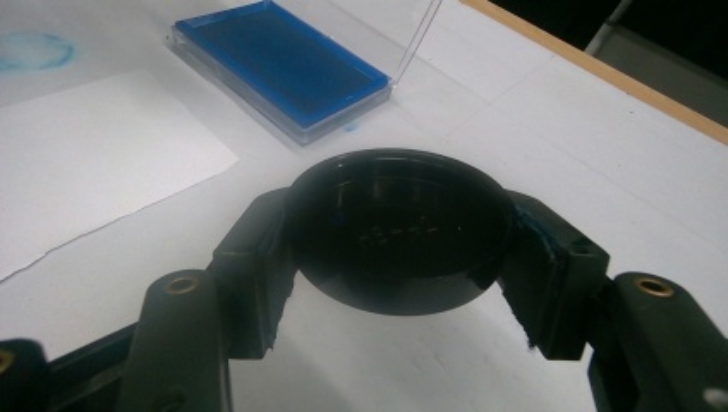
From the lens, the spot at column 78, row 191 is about 0.18 m away.
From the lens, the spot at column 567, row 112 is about 0.32 m away.
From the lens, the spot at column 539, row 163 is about 0.26 m away.
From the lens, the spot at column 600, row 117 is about 0.32 m away.
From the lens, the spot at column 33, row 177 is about 0.18 m away.
